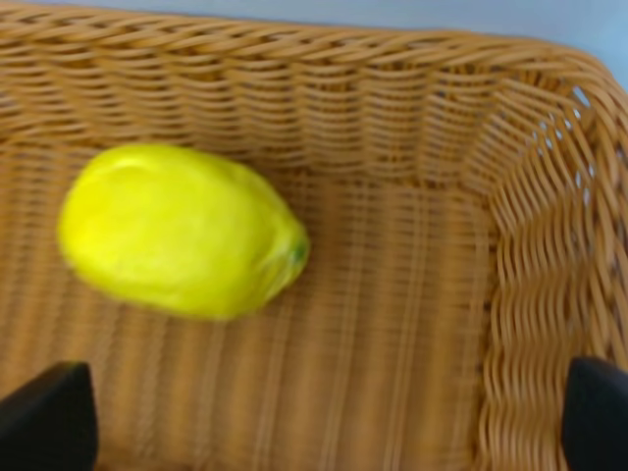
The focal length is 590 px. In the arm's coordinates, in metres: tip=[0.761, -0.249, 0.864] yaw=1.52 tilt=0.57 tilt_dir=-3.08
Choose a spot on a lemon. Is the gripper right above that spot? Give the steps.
Lemon: at (182, 231)
Spot straight below the gripper: (345, 368)
Offset right in the image ≈ -0.051 m
Offset up in the image ≈ 0.045 m
Image right, in the arm's axes = (cos(yaw), sin(yaw)) = (cos(1.52), sin(1.52)) = (0.051, 0.999)
Image up, in the arm's axes = (-sin(yaw), cos(yaw)) = (-0.999, 0.051)
Move = offset right · image right + offset up · image up = -0.051 · (0.051, 0.999) + 0.045 · (-0.999, 0.051) = (-0.048, -0.049) m
Goal = tip + move = (0.761, -0.249) + (-0.048, -0.049) = (0.713, -0.298) m
Length of the move = √((-0.048)² + (-0.049)²) = 0.069 m
Lined up (within 0.02 m)? 0.069 ≥ 0.02, so no
